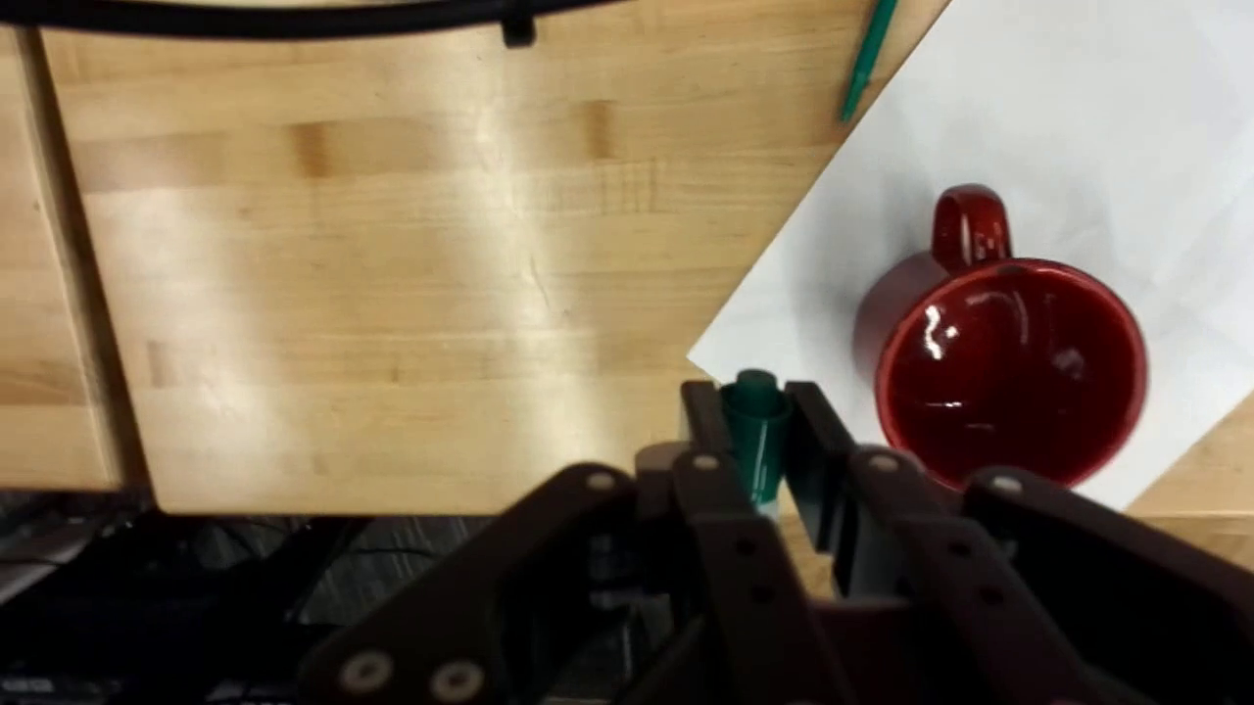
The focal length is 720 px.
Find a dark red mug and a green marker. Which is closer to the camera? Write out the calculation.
Dark red mug: pixel (999, 346), depth ≈ 31.0 cm
Green marker: pixel (755, 402), depth ≈ 16.1 cm
Depths: 16.1 < 31.0
Answer: green marker
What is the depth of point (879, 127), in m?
0.308
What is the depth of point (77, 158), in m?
0.359
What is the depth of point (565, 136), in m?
0.327
